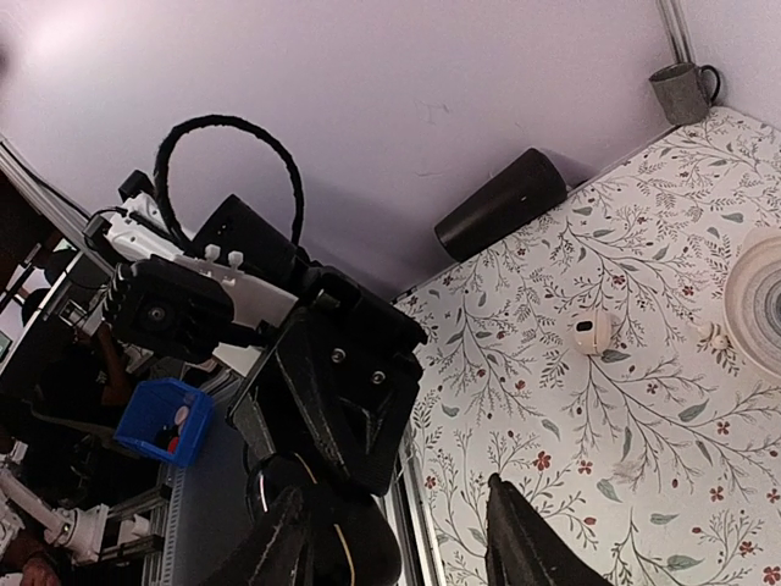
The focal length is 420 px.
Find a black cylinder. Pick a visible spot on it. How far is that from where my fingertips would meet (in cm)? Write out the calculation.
Where the fingertips would meet: pixel (397, 503), depth ≈ 9.3 cm
Black cylinder: pixel (530, 188), depth ≈ 58.3 cm
Forward = object depth − fingertip depth = 58.3 − 9.3 = 49.0 cm
Right of the fingertips ≈ 20.4 cm
Down from the fingertips ≈ -20.3 cm
Total distance = √(forward² + right² + down²) = √(49.0² + 20.4² + (-20.3)²) = 56.8 cm
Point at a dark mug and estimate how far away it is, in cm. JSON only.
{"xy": [679, 84], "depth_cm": 50.1}
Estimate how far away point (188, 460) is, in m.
0.682
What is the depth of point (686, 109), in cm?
52.1
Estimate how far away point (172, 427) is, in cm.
82.0
